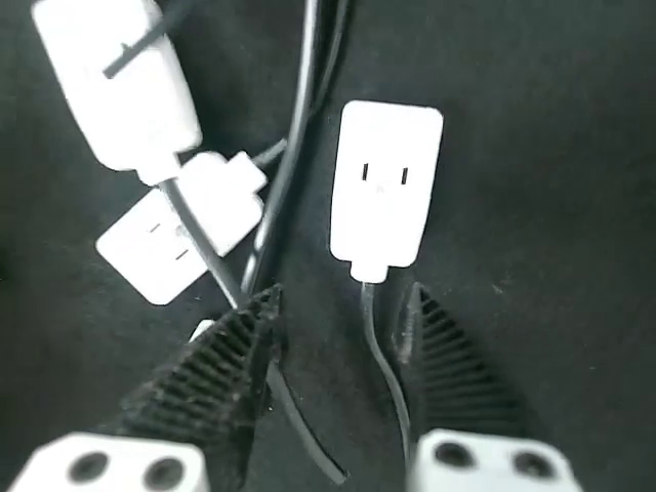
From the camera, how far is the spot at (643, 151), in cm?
15.3 centimeters

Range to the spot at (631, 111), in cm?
14.8 centimeters

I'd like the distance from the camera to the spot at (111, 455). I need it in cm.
7.4 centimeters

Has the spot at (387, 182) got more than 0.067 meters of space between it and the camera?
Yes

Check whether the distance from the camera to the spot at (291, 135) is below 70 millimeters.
No

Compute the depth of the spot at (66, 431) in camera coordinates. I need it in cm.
20.7 centimeters

